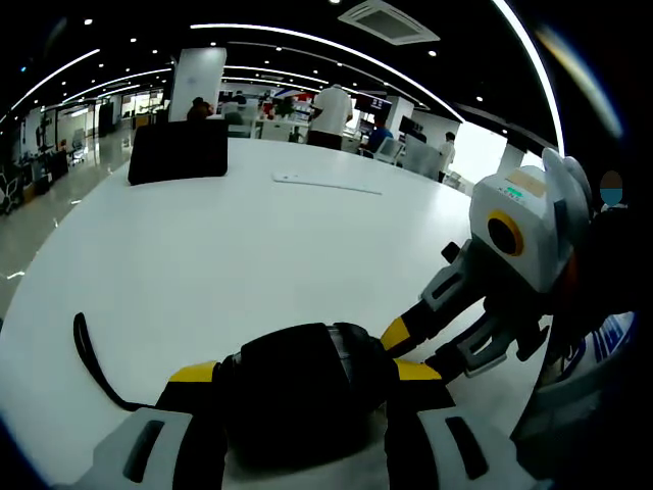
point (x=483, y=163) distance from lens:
3.88 m
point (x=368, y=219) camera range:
0.39 m
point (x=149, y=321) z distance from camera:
0.14 m
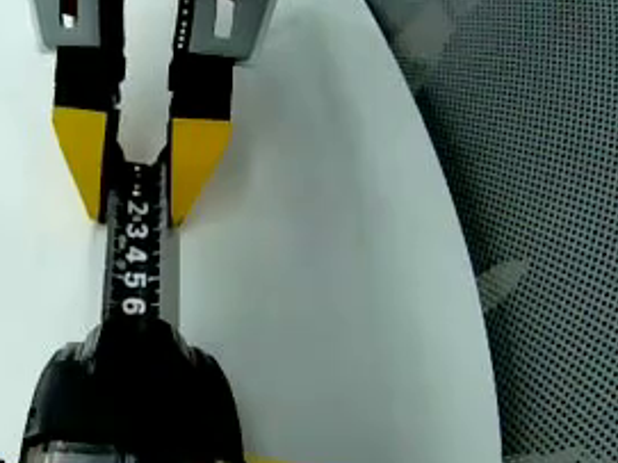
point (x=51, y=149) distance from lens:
0.19 m
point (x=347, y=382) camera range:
0.19 m
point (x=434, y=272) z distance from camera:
0.23 m
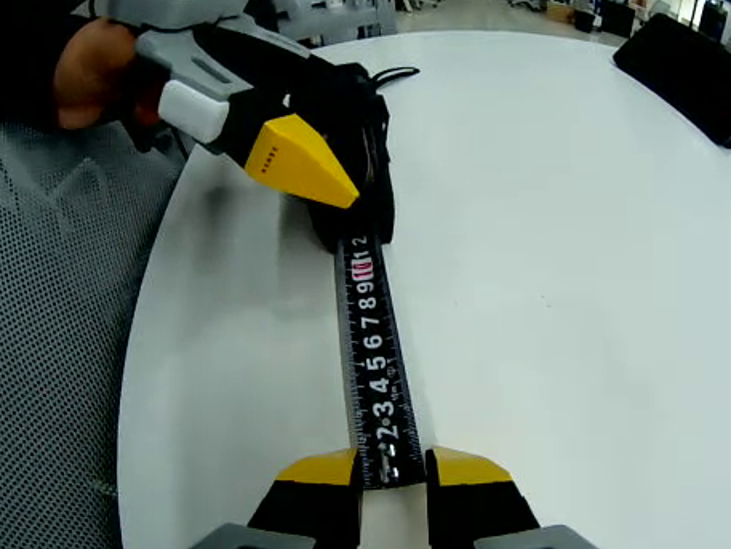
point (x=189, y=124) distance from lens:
0.12 m
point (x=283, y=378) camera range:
0.15 m
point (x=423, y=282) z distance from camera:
0.17 m
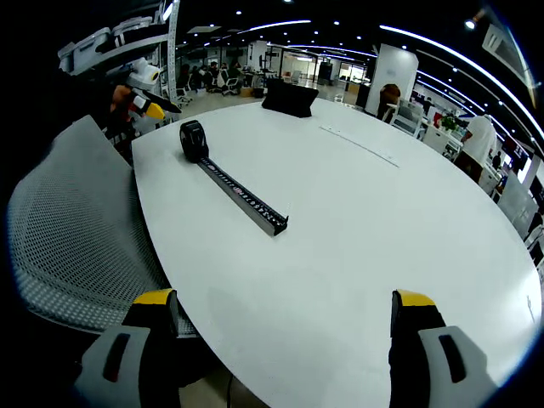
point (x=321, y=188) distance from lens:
0.33 m
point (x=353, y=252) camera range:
0.24 m
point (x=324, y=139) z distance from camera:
0.51 m
